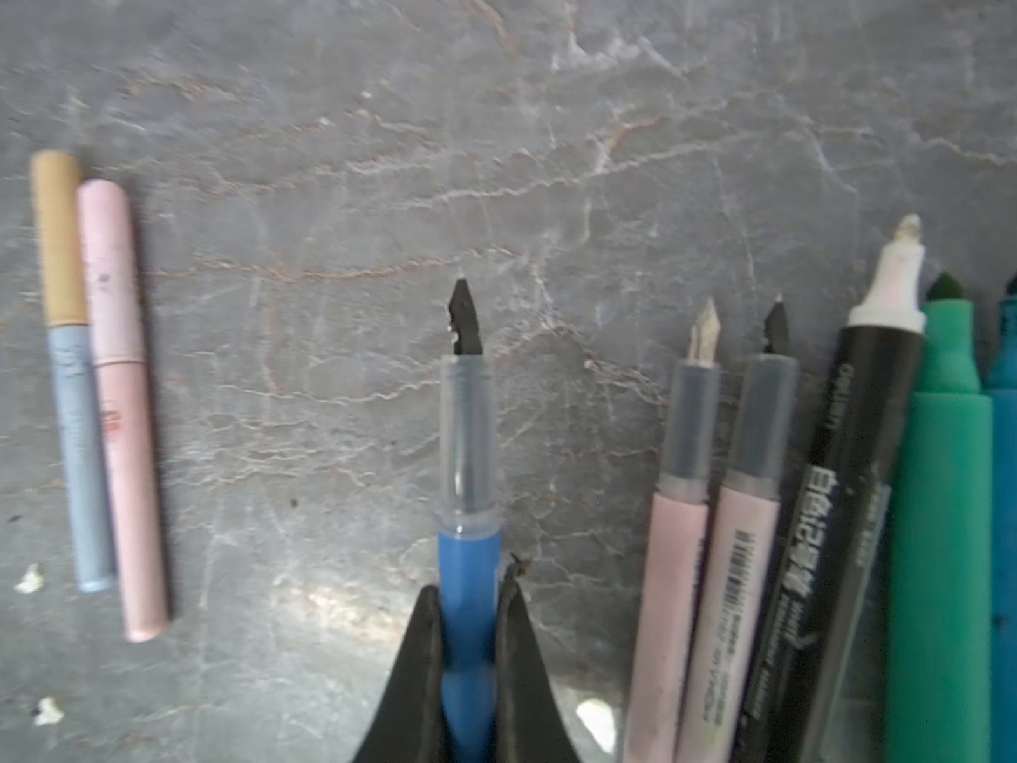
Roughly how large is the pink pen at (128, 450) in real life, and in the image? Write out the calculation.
Actual size ≈ 13.8 cm
Edges: (101, 180), (148, 639)
Size in pixels = sqrt((148 - 101)^2 + (639 - 180)^2) = 461 px
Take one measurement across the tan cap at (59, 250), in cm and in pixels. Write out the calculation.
Actual size ≈ 5.7 cm
Edges: (54, 151), (64, 324)
Size in pixels = sqrt((64 - 54)^2 + (324 - 151)^2) = 173 px
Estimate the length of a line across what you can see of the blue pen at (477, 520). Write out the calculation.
Actual size ≈ 1.2 cm
Edges: (441, 520), (500, 520)
Size in pixels = 500 - 441 = 59 px
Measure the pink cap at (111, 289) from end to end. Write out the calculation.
Actual size ≈ 5.8 cm
Edges: (101, 180), (119, 361)
Size in pixels = sqrt((119 - 101)^2 + (361 - 180)^2) = 182 px
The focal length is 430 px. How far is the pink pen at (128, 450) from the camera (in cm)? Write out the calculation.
Distance from the camera = focal length * actual size / size in pixels = 430 * 13.8 / 461 = 12.9 cm
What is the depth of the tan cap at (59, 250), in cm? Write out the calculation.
Distance from the camera = focal length * actual size / size in pixels = 430 * 5.7 / 173 = 14.2 cm
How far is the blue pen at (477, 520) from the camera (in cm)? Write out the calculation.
Distance from the camera = focal length * actual size / size in pixels = 430 * 1.2 / 59 = 8.7 cm
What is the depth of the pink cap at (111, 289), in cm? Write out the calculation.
Distance from the camera = focal length * actual size / size in pixels = 430 * 5.8 / 182 = 13.7 cm
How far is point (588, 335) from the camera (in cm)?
11.8
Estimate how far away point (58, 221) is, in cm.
14.5
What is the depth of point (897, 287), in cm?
9.6
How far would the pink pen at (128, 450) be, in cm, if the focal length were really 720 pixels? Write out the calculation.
Distance from the camera = focal length * actual size / size in pixels = 720 * 13.8 / 461 = 21.6 cm
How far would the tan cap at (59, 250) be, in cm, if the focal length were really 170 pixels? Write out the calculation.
Distance from the camera = focal length * actual size / size in pixels = 170 * 5.7 / 173 = 5.6 cm
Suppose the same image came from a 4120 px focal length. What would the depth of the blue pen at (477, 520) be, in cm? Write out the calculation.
Distance from the camera = focal length * actual size / size in pixels = 4120 * 1.2 / 59 = 83.8 cm
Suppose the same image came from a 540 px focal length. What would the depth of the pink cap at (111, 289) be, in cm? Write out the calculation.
Distance from the camera = focal length * actual size / size in pixels = 540 * 5.8 / 182 = 17.2 cm
